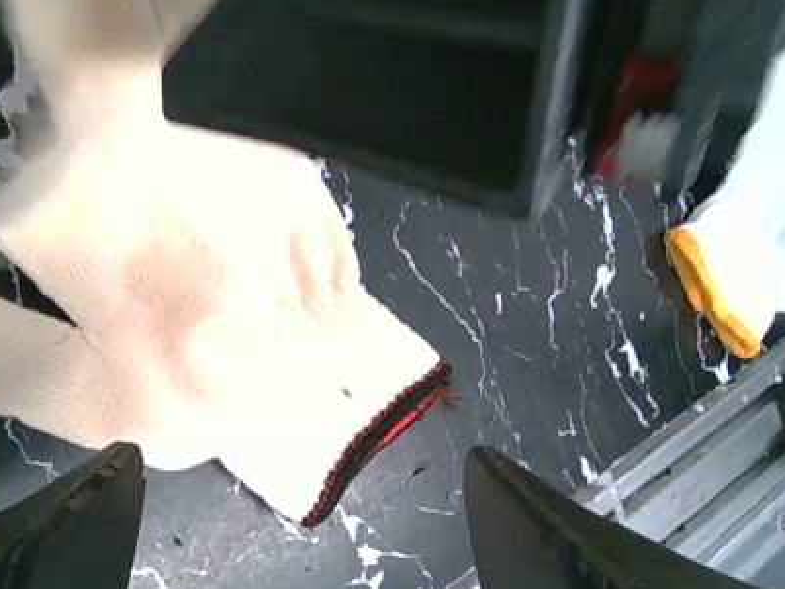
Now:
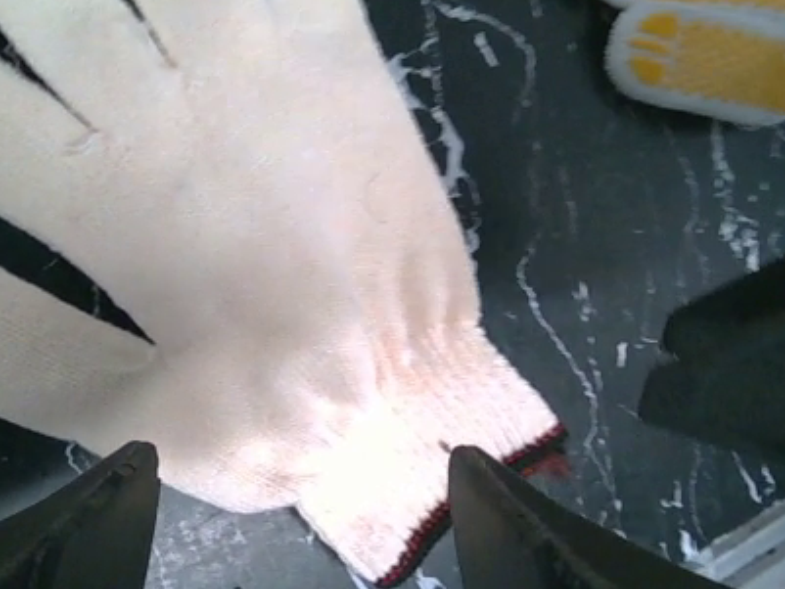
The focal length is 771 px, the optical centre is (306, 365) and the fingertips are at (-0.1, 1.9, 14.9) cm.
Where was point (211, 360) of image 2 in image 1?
[128, 336]
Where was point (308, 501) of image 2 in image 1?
[229, 455]
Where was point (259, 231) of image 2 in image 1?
[159, 221]
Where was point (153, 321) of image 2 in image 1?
[74, 306]
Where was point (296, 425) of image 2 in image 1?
[210, 387]
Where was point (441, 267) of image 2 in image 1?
[322, 239]
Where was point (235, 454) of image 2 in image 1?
[159, 417]
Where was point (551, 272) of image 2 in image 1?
[423, 236]
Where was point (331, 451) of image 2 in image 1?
[245, 407]
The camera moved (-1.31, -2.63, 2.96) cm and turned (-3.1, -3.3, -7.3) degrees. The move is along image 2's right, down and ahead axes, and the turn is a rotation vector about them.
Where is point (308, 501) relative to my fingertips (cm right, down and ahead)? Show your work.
In image 1: (229, 455)
Lens distortion: small
Corrected for the turn = (229, 455) rotated by (3.1, 3.3, 7.3) degrees = (266, 405)
Disparity in y = 405 - 501 = -96 px
Pixels from centre = 405 - 365 = 40 px
Depth = (focal length · move down - pixels from centre · move ahead) / disparity = (771 · (-2.63) - 40 · 2.96) / (-96) = (-2027.73 - 118.4) / (-96) = -2146.13 / (-96) = 22.4 cm
Right of the camera = (x - centre x) · depth / focal length = (308 - 306) · 22.4 / 771 = 0.1 cm
Down from the camera = (y - centre y) · depth / focal length = (501 - 365) · 22.4 / 771 = 4.0 cm
From the fingertips = (right, down, depth) - fingertips = (0.1, 4.0, 22.4) - (-0.1, 1.9, 14.9) = (0.2, 2.1, 7.5) cm
If I closed now, would that point be between the fingertips? no
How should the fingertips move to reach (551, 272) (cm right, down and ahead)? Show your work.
In image 1: (423, 236)
Lens distortion: small
Corrected for the turn = (423, 236) rotated by (3.1, 3.3, 7.3) degrees = (489, 210)
Disparity in x = 489 - 551 = -62 px
Pixels from centre = 489 - 306 = 183 px
Depth = (focal length · move right - pixels from centre · move ahead) / disparity = (771 · (-1.31) - 183 · 2.96) / (-62) = (-1010.01 - 541.68) / (-62) = -1551.69 / (-62) = 25.0 cm
Right of the camera = (x - centre x) · depth / focal length = (551 - 306) · 25.0 / 771 = 7.9 cm
Down from the camera = (y - centre y) · depth / focal length = (272 - 365) · 25.0 / 771 = -3.0 cm
From the fingertips = (right, down, depth) - fingertips = (7.9, -3.0, 25.0) - (-0.1, 1.9, 14.9) = (8.0, -4.9, 10.1) cm
If I closed now, would that point be between the fingertips? no
